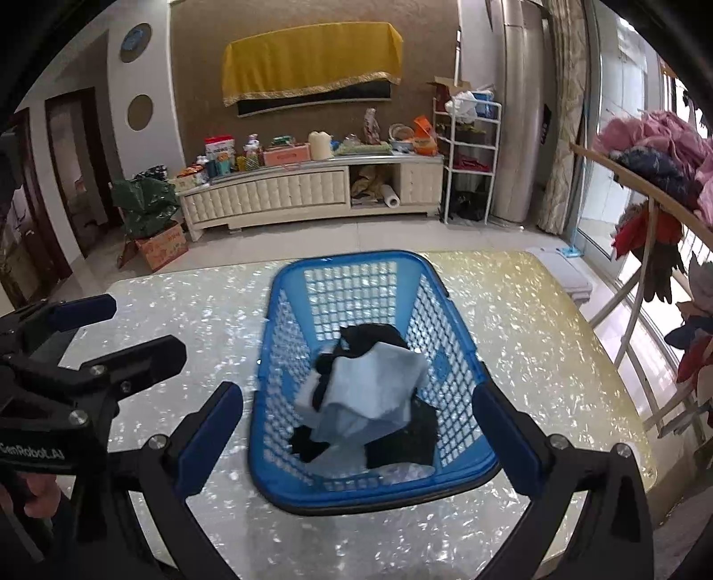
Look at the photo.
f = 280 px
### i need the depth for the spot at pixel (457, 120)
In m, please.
Looks like 1.21 m.

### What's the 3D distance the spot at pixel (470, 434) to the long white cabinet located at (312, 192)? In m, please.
approx 1.58 m

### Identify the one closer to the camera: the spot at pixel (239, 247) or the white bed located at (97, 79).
I can't tell, because I don't see any white bed.

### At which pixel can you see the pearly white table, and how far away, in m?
(534, 357), 0.34 m

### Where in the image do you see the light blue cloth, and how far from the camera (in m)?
(379, 384), 0.20 m

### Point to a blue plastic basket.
(446, 344)

